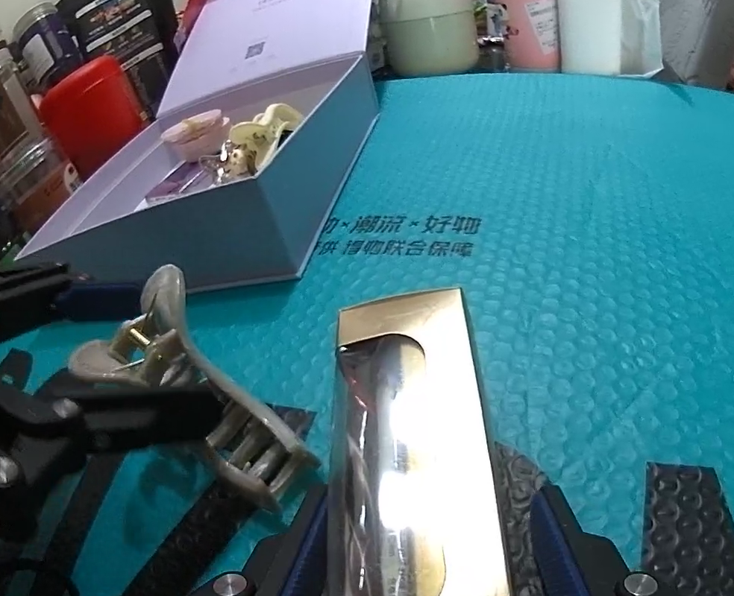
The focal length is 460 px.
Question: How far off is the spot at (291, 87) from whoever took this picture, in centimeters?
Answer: around 37.2 centimeters

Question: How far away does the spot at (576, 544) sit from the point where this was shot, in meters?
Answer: around 0.076 meters

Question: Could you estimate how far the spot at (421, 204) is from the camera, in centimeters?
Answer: around 24.7 centimeters

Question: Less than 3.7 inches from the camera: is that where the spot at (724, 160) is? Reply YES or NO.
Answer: NO

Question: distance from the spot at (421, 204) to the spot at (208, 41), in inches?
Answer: around 14.0 inches

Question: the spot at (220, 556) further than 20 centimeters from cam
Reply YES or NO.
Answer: NO

